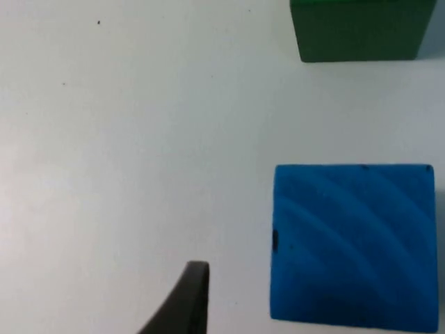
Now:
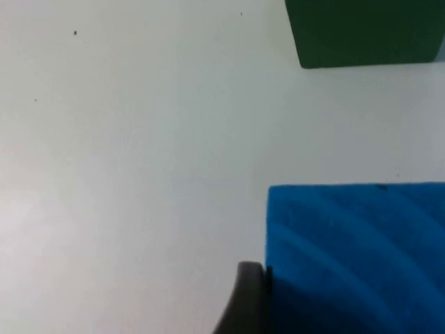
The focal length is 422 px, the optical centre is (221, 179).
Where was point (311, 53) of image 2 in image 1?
[310, 50]
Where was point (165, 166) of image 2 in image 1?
[179, 145]
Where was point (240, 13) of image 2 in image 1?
[249, 11]
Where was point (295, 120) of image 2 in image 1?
[294, 108]
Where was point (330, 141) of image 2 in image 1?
[324, 126]
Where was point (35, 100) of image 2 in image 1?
[62, 83]
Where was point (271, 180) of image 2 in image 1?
[270, 159]
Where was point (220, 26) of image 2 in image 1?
[230, 22]
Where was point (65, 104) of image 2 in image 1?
[89, 87]
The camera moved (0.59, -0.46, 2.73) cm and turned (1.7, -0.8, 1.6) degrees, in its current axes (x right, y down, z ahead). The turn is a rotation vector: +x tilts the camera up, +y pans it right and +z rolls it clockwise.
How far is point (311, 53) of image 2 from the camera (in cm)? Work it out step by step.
In image 1: (310, 50)
Lens distortion: small
Without the rotation = (310, 50) rotated by (-1.7, 0.8, -1.6) degrees = (312, 61)
Shift in y = 61 − 53 = 8 px, too small to triangulate
Depth ≈ 16.4 cm
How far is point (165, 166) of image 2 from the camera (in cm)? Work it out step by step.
In image 1: (179, 145)
Lens distortion: small
Without the rotation = (179, 145) rotated by (-1.7, 0.8, -1.6) degrees = (184, 159)
Shift in x = 184 − 165 = 19 px
Pixels from centre = 184 − 221 = -37 px
Depth = (focal length × move right − pixels from centre × move ahead) / shift = (422 × 0.59 − (-37) × 2.73) / 19 = (248.98 − (-101.01)) / 19 = 349.99 / 19 = 18.4 cm
